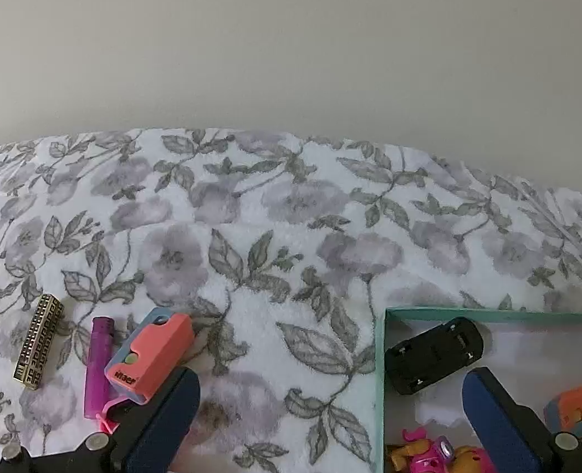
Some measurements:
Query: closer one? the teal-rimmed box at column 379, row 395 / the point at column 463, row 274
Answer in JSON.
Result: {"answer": "teal-rimmed box at column 379, row 395"}
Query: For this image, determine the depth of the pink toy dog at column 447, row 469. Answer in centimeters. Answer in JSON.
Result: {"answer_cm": 14.5}
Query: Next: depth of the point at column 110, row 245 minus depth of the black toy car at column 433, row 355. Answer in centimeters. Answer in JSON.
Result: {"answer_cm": 8.8}
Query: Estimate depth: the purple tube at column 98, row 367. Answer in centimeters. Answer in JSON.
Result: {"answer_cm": 20.6}
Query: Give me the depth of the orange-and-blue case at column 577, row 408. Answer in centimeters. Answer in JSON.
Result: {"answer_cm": 15.8}
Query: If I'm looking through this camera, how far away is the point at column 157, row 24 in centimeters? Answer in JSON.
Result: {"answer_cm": 31.6}
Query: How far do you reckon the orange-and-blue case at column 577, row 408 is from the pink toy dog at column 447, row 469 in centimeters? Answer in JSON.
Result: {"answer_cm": 12.3}
